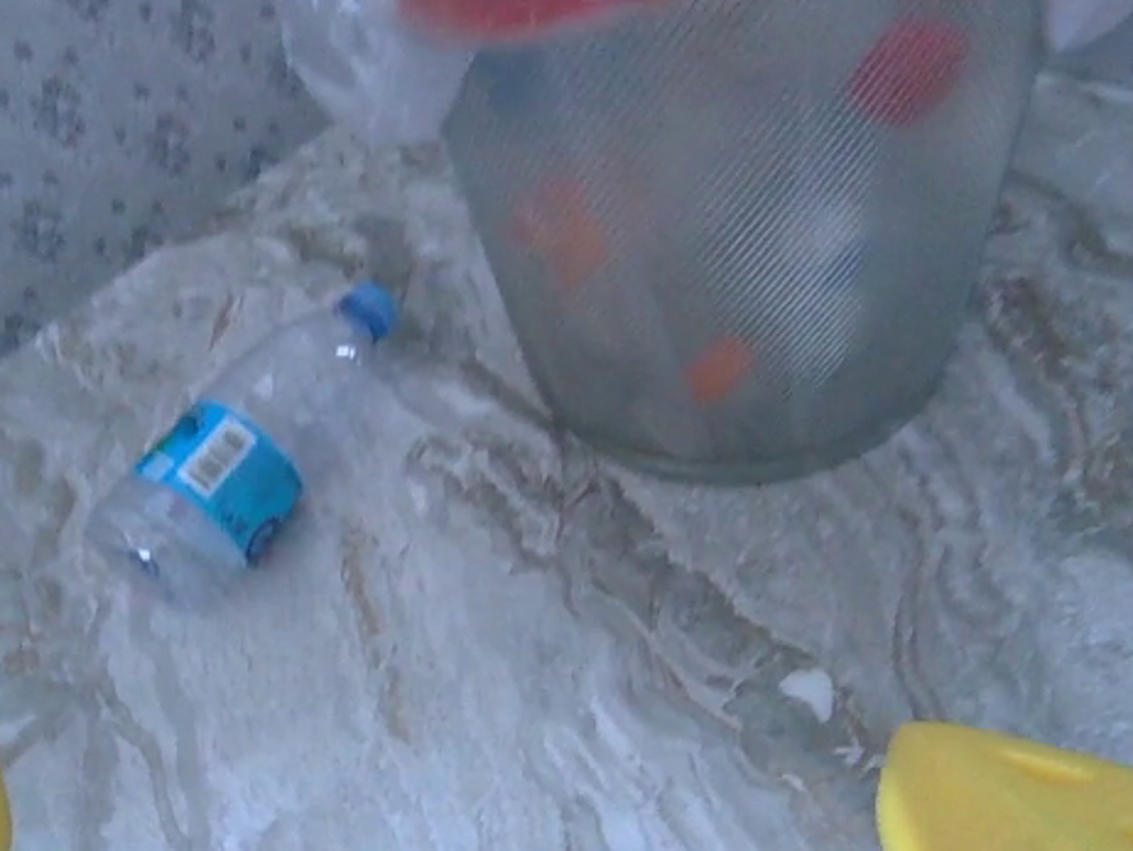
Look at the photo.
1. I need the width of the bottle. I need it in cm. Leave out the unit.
6.9
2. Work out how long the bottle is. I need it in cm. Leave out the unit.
20.0
